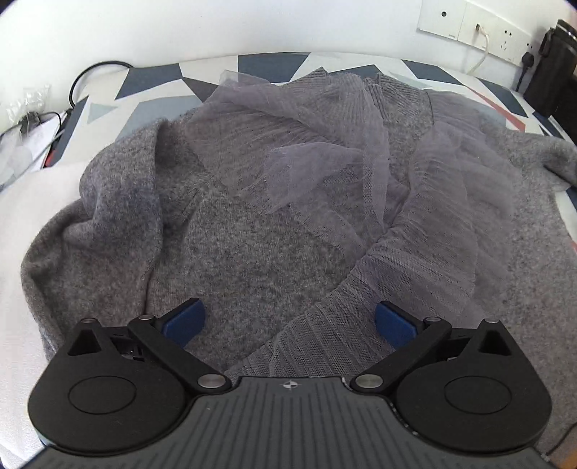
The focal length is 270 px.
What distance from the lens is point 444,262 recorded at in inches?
6.00

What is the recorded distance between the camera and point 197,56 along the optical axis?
0.326 meters

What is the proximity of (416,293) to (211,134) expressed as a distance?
0.193 m

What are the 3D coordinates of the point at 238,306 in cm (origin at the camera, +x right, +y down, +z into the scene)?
(-2.9, 3.7, 14.8)

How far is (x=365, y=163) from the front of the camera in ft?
0.603

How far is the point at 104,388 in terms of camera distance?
0.049 metres

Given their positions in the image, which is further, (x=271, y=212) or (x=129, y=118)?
(x=129, y=118)

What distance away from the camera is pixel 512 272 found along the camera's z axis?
15.5cm

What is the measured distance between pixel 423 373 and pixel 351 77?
28.2 cm

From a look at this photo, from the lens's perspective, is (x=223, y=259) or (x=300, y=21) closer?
(x=223, y=259)

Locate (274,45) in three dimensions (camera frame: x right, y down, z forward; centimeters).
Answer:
(-2.3, -29.6, 32.9)

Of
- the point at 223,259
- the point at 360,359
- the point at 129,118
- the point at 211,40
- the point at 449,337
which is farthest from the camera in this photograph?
the point at 211,40

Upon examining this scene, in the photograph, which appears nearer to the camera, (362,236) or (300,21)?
(362,236)

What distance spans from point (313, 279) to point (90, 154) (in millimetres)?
285

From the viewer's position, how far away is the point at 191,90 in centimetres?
27.9

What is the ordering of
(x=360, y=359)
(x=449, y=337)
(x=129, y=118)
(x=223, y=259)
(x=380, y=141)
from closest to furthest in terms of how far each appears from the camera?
1. (x=449, y=337)
2. (x=360, y=359)
3. (x=223, y=259)
4. (x=380, y=141)
5. (x=129, y=118)

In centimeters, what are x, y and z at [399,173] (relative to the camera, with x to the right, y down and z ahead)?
(8.3, -5.1, 18.7)

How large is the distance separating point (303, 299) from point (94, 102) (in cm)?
40.9

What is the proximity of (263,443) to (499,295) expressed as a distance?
7.40 inches

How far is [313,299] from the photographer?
5.83 inches

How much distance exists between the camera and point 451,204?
16.9 centimetres

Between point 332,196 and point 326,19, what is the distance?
1.052 feet

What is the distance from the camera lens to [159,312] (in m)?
0.141
